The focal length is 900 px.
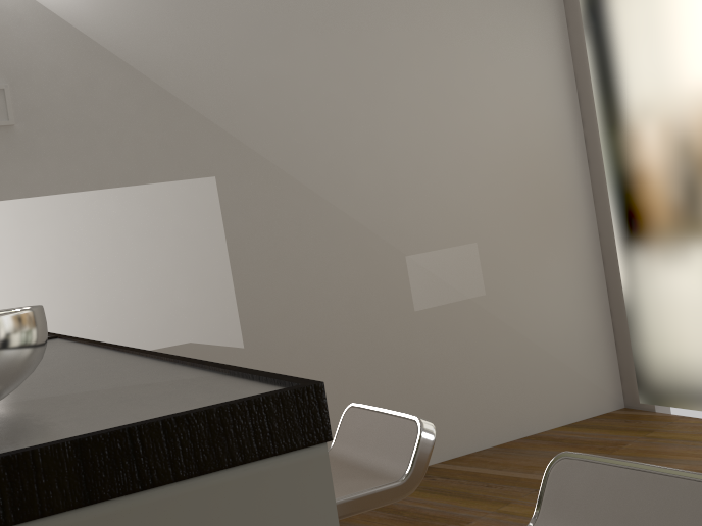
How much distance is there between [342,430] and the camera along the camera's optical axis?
7.35 feet

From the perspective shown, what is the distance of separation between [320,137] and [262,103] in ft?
1.14

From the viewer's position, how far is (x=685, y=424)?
4836 millimetres

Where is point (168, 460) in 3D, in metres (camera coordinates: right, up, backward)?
(-0.15, -0.16, -0.75)

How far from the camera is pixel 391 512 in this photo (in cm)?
414

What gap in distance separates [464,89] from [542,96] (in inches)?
21.4

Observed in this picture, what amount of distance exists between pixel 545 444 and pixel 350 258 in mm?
1466

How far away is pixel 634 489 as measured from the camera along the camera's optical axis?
1.35m

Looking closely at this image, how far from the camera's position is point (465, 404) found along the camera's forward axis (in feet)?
16.2

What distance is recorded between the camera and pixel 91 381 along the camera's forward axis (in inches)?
44.5

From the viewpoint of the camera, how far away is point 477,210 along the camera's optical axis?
5.03 metres

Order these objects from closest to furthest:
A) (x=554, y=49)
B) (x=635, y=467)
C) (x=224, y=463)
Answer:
(x=224, y=463) → (x=635, y=467) → (x=554, y=49)

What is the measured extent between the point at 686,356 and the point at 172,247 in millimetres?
2803

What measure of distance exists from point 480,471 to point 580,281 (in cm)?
140

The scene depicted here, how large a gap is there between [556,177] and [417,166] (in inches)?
37.2

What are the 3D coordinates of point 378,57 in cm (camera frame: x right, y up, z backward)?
(14, 110, -480)

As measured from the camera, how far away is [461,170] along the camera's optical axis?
5.00 metres

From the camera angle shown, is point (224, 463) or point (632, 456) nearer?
point (224, 463)

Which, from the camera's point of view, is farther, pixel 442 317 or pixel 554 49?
pixel 554 49

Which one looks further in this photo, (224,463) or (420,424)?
(420,424)

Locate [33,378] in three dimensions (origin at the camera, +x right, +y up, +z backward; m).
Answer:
(-0.44, -0.16, -1.28)

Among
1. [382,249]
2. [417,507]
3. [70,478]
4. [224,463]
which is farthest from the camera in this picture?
[382,249]

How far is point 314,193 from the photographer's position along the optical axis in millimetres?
4604
